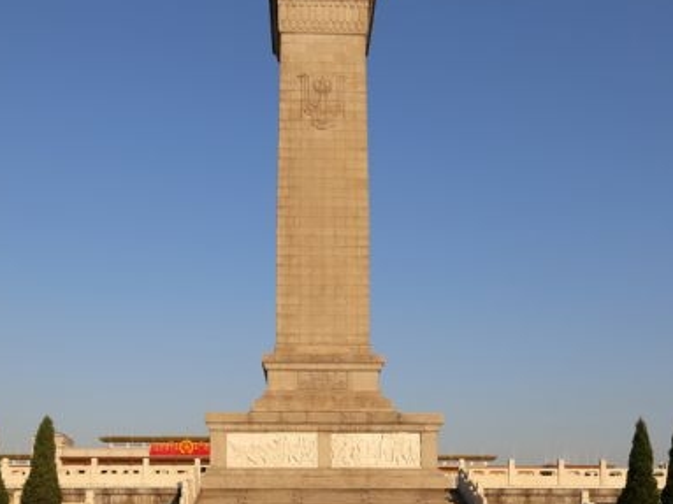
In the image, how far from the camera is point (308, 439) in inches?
1713

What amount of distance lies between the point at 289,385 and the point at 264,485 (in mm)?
4862

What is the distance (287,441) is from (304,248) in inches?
345

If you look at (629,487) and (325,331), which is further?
(325,331)

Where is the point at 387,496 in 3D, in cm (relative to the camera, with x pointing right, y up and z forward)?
(191, -915, 3980)

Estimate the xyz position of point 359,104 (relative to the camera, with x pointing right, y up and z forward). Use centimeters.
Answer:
(104, 675, 4876)

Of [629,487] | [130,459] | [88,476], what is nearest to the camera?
[629,487]

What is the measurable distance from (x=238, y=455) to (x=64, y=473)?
714 cm

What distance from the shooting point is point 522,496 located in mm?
38699

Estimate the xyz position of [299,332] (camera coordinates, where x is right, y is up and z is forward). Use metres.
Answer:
(-1.61, -3.53, 46.40)

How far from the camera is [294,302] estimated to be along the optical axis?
46.7 m

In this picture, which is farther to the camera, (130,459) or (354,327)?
(130,459)

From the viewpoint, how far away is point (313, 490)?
4101 centimetres

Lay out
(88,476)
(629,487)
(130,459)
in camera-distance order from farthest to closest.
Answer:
(130,459)
(88,476)
(629,487)

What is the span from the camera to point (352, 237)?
4742 cm

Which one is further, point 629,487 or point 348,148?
point 348,148

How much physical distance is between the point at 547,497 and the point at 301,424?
1047cm

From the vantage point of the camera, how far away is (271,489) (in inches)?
1645

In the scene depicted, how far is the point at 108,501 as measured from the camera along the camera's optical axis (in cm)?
3916

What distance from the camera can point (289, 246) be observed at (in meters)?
47.3

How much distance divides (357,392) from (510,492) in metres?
8.88

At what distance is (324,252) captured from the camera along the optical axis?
47.2 meters

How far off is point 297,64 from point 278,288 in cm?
1056
